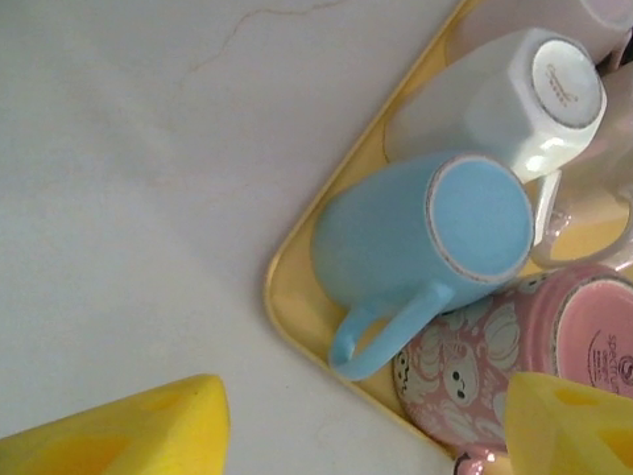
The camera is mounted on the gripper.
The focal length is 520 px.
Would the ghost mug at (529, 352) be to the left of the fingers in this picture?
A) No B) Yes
A
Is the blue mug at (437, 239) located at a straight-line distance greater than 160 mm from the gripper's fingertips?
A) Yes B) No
B
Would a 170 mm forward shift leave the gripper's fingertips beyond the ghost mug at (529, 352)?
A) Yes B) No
A
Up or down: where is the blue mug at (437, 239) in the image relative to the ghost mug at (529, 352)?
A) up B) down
A
